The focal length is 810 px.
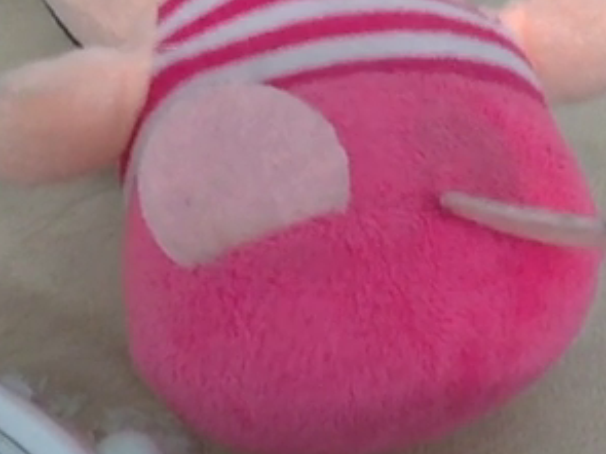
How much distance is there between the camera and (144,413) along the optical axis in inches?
6.75

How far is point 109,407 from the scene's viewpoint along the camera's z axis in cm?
17.2

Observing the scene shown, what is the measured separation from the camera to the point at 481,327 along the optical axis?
0.385 ft

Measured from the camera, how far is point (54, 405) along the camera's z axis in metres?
0.173

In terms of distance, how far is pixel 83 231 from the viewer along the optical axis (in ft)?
0.660

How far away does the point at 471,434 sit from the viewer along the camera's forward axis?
16.6 cm

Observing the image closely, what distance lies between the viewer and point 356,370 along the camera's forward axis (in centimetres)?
11.6

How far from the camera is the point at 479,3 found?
248 mm
